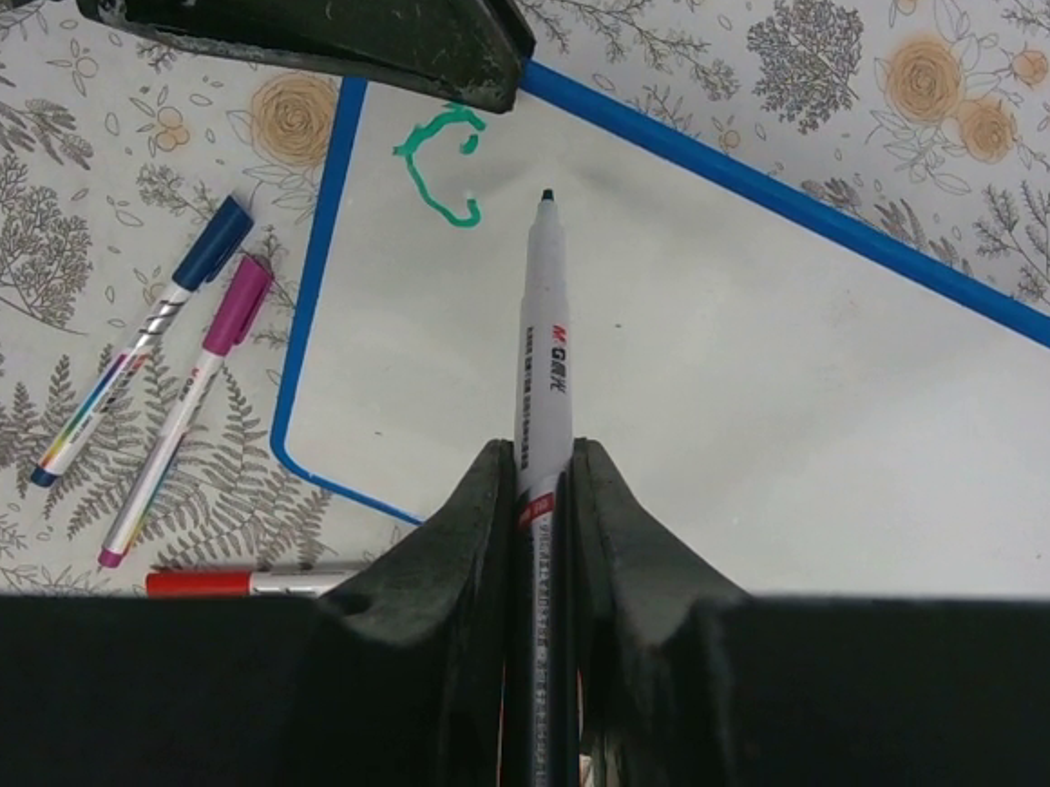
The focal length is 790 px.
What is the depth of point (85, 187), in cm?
31.8
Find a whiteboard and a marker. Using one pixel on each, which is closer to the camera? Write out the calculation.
Whiteboard: at (877, 435), depth ≈ 24.4 cm
Marker: at (254, 279), depth ≈ 32.3 cm
Compare the depths: 24.4 < 32.3
Closer: whiteboard
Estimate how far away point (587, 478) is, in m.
0.121
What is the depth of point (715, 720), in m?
0.035
